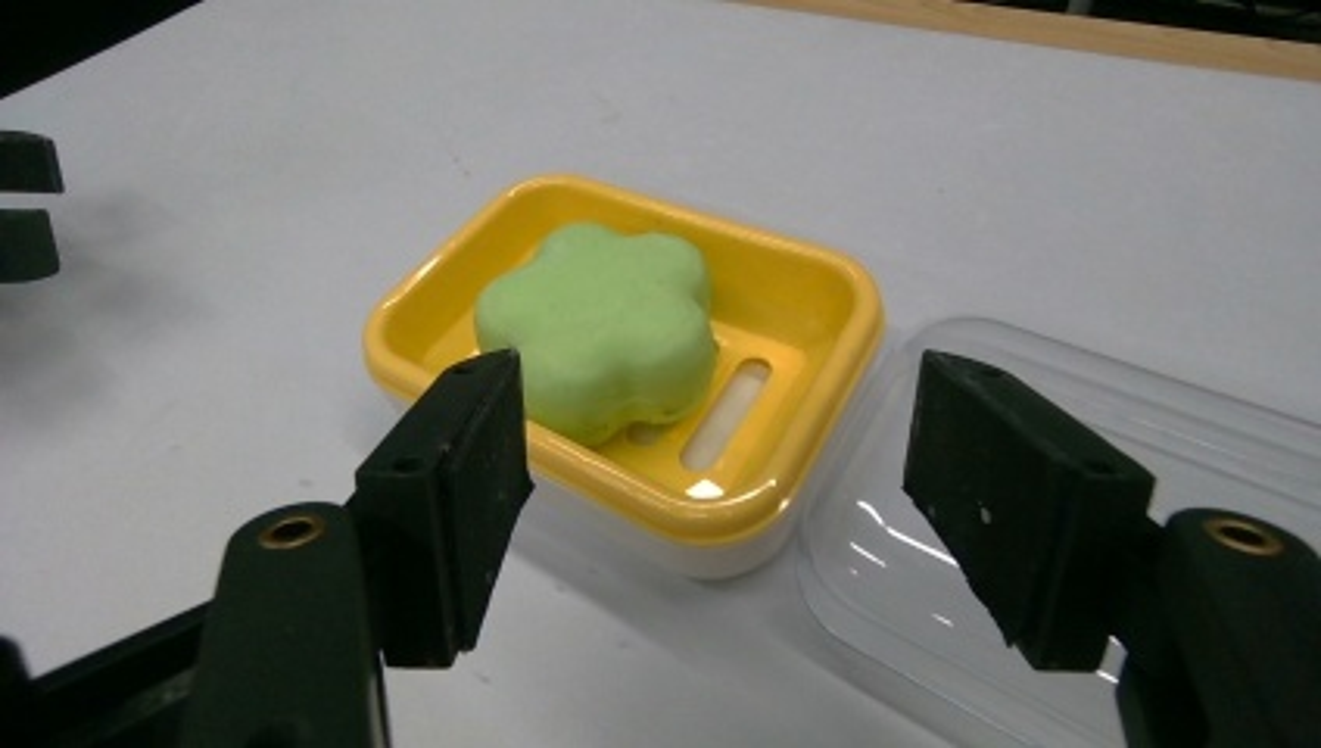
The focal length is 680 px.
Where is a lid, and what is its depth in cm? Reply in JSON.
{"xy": [1232, 456], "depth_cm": 17.2}
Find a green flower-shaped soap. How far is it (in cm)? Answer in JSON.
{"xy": [599, 310], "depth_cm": 16.8}
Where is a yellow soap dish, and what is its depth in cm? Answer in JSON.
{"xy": [699, 478], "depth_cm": 17.8}
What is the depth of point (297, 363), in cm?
23.6
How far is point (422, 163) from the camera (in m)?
0.305
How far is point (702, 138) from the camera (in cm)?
29.1
